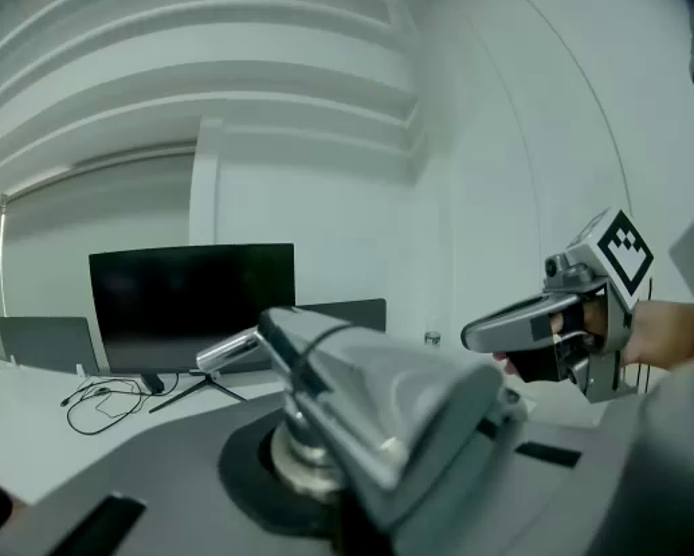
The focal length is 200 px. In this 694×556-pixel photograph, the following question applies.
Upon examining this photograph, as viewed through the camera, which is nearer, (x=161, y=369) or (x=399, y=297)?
(x=161, y=369)

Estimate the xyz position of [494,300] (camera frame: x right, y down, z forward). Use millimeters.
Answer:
(579, 80, 699)

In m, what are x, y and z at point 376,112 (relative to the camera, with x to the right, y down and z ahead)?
(0.163, -0.871, 0.903)

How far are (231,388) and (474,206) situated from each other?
3.716 feet

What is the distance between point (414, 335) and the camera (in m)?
1.008

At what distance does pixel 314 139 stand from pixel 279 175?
240 mm

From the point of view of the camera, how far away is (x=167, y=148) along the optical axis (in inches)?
26.65

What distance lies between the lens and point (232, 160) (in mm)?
669

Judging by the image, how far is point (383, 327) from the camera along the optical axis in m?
0.856

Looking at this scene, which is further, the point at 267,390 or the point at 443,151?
the point at 443,151

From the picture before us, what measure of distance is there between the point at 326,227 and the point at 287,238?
0.544 ft

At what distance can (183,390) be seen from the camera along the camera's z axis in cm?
48.5

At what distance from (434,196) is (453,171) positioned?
0.145 m

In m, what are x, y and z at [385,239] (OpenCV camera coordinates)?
(0.180, -0.178, 0.926)

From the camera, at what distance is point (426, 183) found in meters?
0.922

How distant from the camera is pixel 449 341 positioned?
0.869m

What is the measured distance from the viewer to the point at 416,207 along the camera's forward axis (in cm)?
98.1

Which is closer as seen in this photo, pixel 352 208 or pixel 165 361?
pixel 165 361

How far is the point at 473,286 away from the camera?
0.780 meters

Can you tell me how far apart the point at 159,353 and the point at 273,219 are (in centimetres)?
59.6

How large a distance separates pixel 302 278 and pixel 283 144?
1.872 ft
